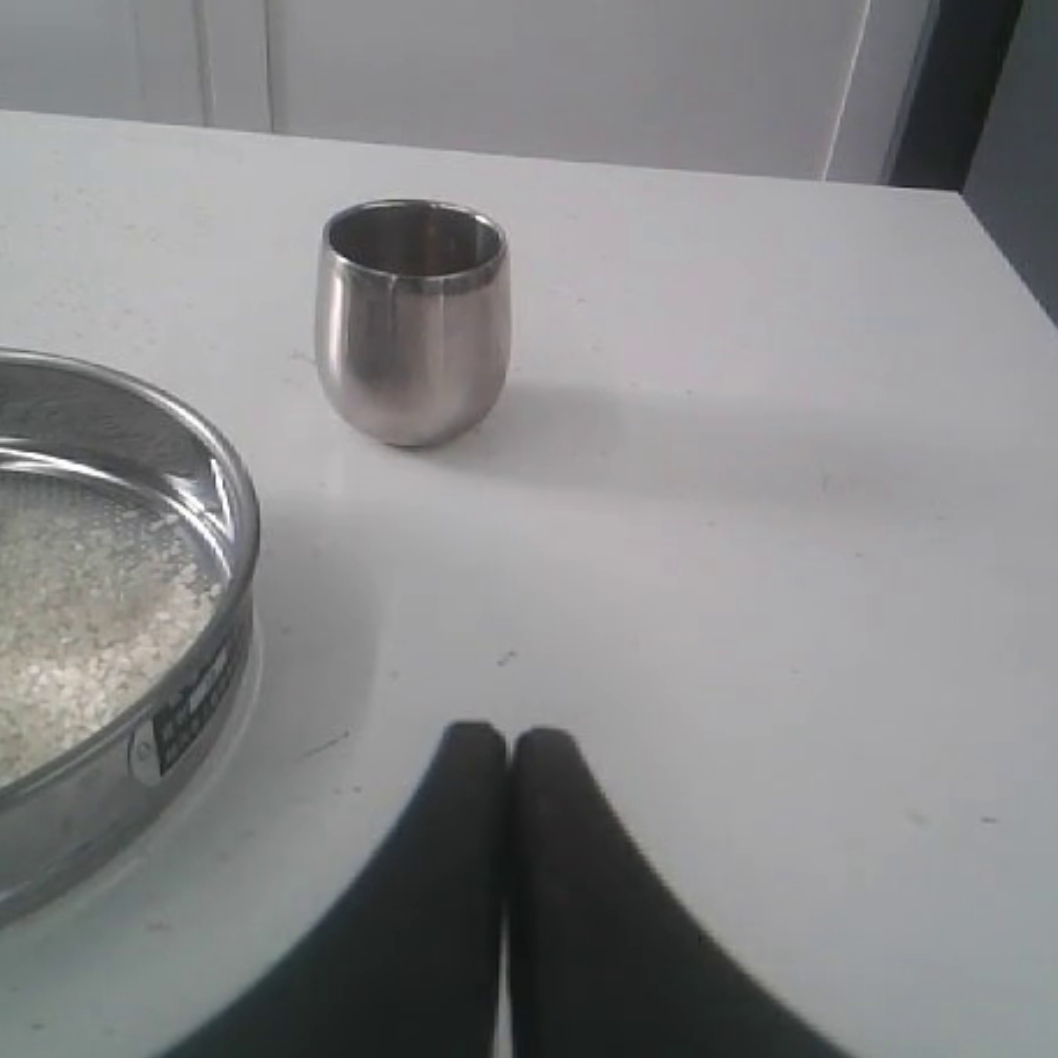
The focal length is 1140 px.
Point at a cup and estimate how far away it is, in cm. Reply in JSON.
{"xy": [414, 321], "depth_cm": 39.9}
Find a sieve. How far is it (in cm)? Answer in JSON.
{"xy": [200, 476], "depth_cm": 37.4}
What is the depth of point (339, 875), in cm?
28.7
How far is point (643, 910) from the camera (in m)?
0.08
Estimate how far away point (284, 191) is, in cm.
62.5
